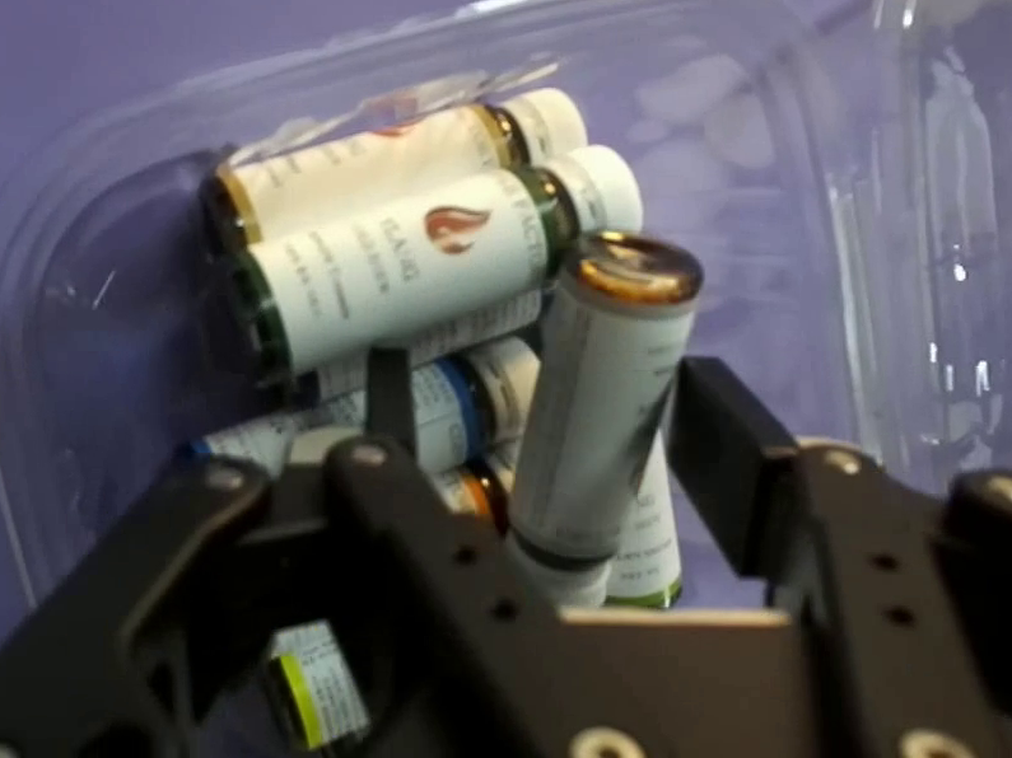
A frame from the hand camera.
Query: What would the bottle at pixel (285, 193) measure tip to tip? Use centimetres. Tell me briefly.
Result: close to 7.8 cm
